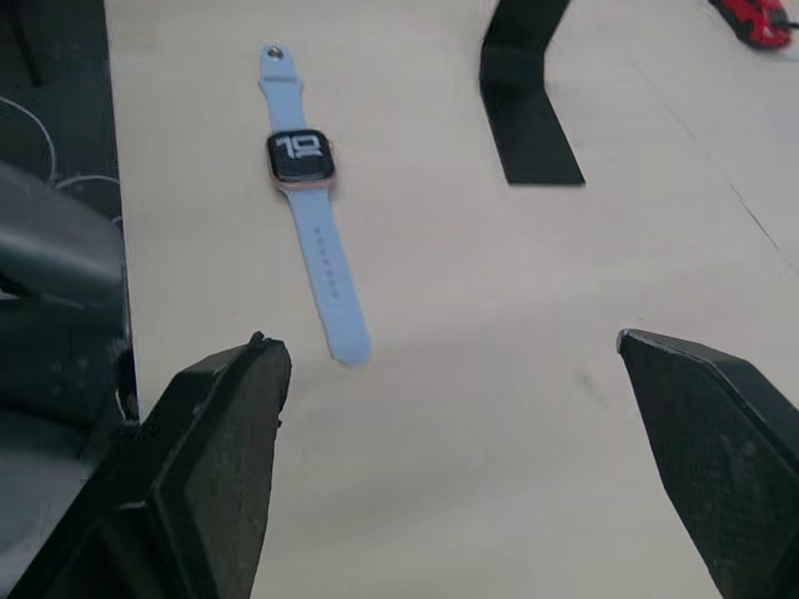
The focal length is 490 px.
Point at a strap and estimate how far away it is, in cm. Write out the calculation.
Location: (337, 305)
Edge pixels: (311, 283), (348, 272)
Span in pixels = sqrt((348 - 311)^2 + (283 - 272)^2) = 39 px
True span: about 2.0 cm
Distance from the camera = focal length * true span / span in pixels = 490 * 2.0 / 39 = 25.1 cm
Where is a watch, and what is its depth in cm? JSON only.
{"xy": [297, 150], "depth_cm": 27.1}
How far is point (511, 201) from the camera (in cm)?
30.2
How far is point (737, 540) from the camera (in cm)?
6.7
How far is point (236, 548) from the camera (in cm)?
7.0
